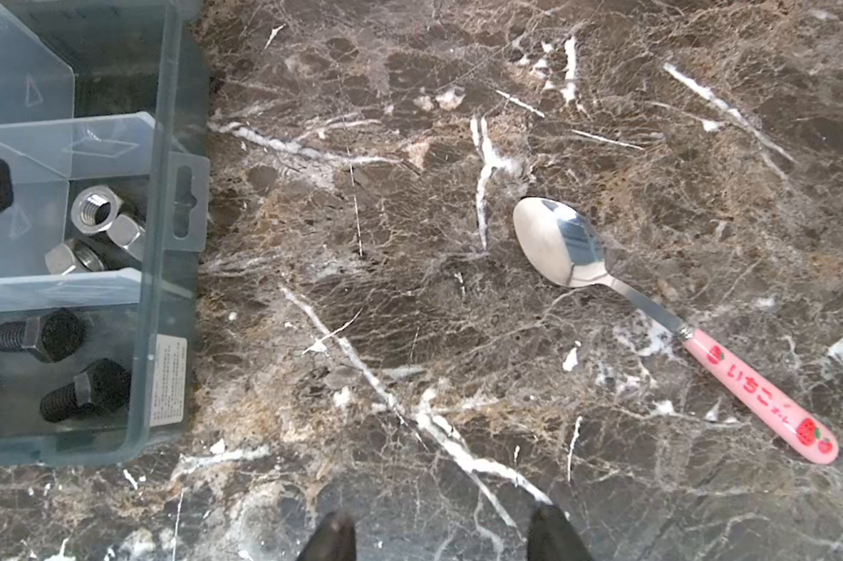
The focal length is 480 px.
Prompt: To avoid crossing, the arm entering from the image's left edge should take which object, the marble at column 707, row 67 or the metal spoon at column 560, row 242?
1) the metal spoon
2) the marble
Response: 1)

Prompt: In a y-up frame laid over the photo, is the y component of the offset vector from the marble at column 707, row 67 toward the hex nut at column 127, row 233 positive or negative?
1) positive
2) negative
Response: 2)

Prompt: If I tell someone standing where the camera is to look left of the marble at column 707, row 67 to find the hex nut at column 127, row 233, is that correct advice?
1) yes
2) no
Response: 1)

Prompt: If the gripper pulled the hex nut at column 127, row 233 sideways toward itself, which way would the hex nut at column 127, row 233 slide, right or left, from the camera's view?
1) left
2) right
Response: 2)

